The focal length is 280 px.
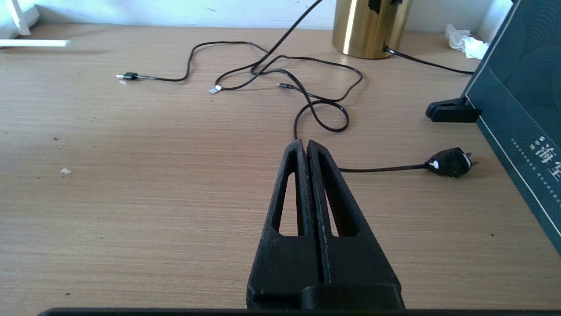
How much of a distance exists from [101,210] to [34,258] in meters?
0.061

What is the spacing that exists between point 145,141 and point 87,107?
0.397ft

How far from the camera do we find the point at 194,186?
29.4cm

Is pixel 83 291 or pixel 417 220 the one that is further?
pixel 417 220

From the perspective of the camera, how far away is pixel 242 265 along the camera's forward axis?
0.785 feet

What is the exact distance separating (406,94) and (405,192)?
0.599 feet

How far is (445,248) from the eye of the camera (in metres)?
0.255

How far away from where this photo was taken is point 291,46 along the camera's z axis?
0.507m

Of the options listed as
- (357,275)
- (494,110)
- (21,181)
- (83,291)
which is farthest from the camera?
(494,110)

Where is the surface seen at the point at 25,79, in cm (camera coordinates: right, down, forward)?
(-40.1, -12.1, 43.1)

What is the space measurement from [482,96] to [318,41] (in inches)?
11.18

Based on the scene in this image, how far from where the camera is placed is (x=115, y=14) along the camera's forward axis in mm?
545

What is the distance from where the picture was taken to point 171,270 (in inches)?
9.27

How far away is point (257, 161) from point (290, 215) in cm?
7.9

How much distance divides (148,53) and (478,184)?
0.526 metres

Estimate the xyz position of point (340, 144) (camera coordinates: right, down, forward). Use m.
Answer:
(0.071, -0.016, 0.343)

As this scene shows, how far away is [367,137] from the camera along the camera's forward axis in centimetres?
35.3

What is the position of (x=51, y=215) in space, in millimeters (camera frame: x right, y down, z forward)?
(-225, 57, 269)

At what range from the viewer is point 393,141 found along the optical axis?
1.147 feet

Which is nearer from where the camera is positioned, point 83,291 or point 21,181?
point 83,291

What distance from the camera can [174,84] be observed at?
42.1 cm

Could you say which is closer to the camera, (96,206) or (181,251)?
(181,251)

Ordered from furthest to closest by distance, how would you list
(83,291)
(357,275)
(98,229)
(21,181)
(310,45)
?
(310,45) > (21,181) > (98,229) > (83,291) > (357,275)
